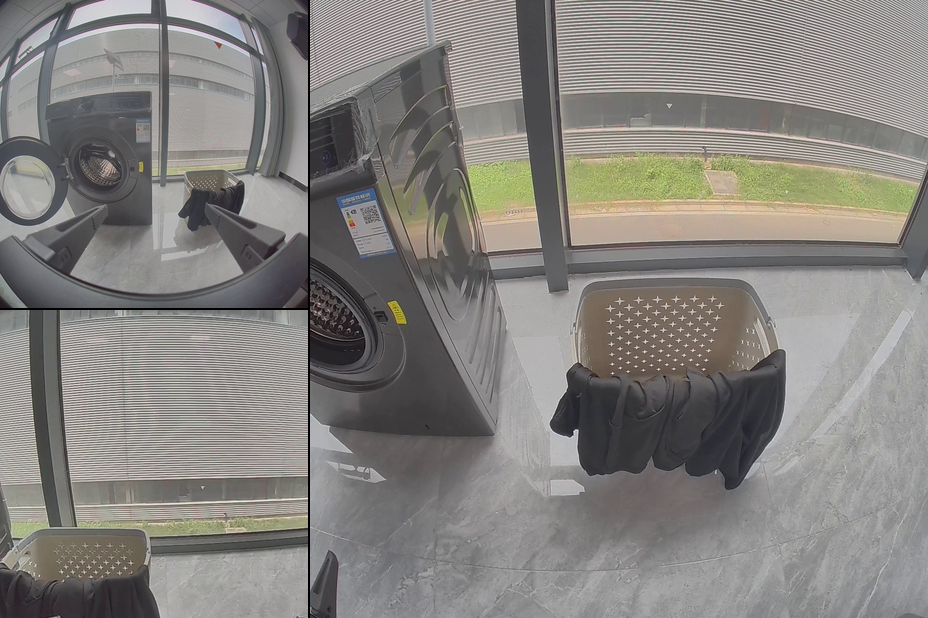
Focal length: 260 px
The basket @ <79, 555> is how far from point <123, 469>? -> Approximately 53 centimetres.
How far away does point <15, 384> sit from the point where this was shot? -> Approximately 112 centimetres.
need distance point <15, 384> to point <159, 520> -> Approximately 97 centimetres.
